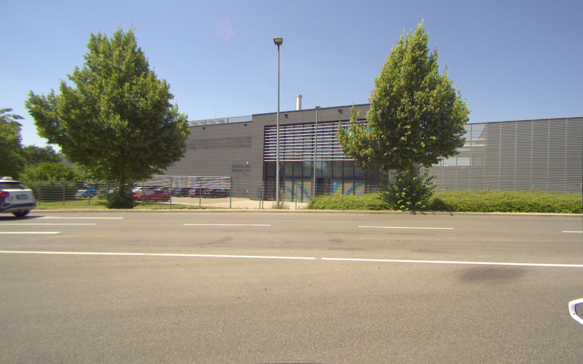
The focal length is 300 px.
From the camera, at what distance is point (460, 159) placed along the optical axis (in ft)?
103

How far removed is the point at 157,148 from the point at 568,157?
34.6m

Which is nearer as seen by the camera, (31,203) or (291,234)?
(291,234)

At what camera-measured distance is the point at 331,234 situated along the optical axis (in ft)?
25.9

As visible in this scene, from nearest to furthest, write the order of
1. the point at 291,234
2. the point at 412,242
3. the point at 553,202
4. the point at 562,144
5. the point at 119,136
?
the point at 412,242
the point at 291,234
the point at 119,136
the point at 553,202
the point at 562,144

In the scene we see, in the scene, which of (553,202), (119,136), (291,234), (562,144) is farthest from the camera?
(562,144)

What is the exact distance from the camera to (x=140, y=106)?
615 inches

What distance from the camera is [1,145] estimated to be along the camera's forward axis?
1954 centimetres

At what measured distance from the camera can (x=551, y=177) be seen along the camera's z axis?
91.9 feet

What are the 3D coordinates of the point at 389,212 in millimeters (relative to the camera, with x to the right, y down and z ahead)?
(4192, 1175, 13037)

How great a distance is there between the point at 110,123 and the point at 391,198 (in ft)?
46.6

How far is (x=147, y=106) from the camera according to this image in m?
15.8

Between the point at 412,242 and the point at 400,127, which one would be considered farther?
the point at 400,127

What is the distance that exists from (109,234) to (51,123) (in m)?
12.1

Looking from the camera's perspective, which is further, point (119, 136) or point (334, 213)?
point (119, 136)

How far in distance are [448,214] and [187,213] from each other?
10861 millimetres

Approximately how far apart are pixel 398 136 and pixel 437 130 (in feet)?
6.64

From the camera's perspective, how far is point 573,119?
89.8 feet

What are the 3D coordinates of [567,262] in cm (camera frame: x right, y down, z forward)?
(509, 139, 555)

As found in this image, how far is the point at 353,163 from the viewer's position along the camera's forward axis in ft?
49.7

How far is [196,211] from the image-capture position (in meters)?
13.1

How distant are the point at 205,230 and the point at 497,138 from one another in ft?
105

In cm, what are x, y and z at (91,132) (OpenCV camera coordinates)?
(-1023, -254, 1511)
